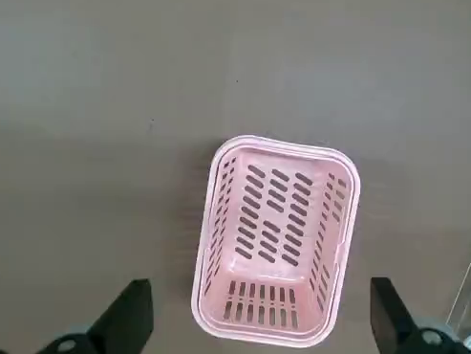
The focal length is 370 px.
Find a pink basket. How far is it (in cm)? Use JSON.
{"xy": [282, 200], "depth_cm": 64.4}
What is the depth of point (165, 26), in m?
0.61
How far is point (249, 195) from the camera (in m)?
0.64
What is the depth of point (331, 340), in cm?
67.0
